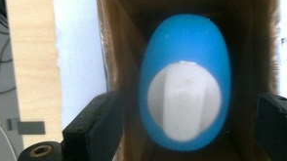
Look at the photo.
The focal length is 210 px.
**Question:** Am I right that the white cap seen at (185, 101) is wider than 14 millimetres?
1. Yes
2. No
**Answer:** 1. Yes

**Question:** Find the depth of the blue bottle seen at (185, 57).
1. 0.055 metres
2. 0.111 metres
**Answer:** 2. 0.111 metres

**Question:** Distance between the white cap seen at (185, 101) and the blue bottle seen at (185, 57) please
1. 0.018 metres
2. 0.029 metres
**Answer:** 2. 0.029 metres

